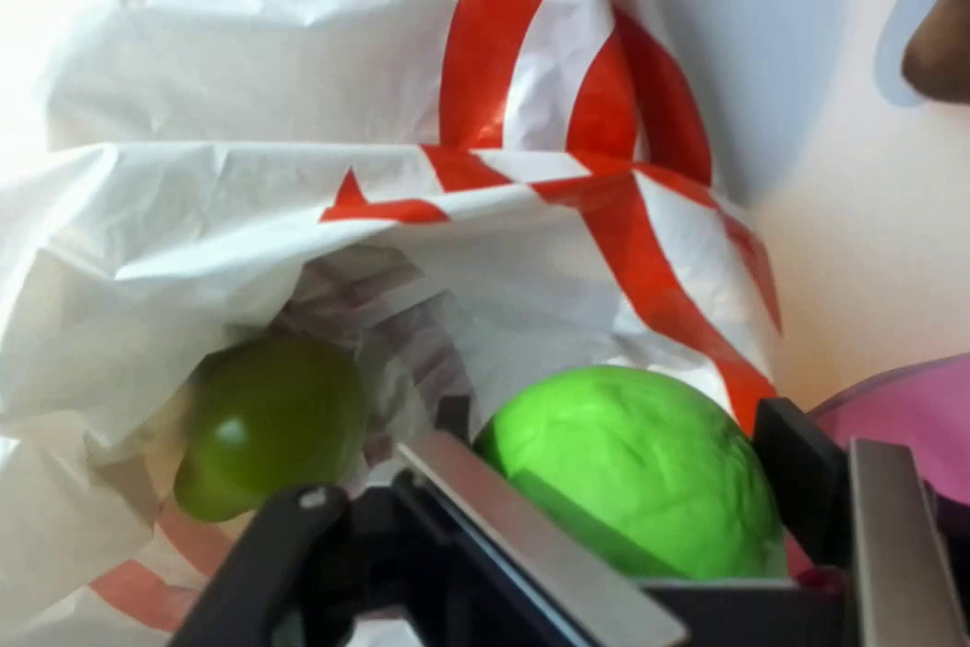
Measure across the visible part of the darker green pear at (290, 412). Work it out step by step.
True span ≈ 7.0 cm
Edges: (184, 449), (363, 388)
Span in the image = √((363 − 184)² + (449 − 388)²) = 189 px
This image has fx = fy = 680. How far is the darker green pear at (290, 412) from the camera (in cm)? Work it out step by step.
Distance from the camera = focal length × true span / span in the image = 680 × 7.0 / 189 = 25.2 cm
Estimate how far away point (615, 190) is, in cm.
19.3
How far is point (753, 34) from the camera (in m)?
0.224
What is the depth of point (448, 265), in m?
0.220
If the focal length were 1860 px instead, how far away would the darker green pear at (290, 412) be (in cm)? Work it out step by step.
Distance from the camera = focal length × true span / span in the image = 1860 × 7.0 / 189 = 68.9 cm
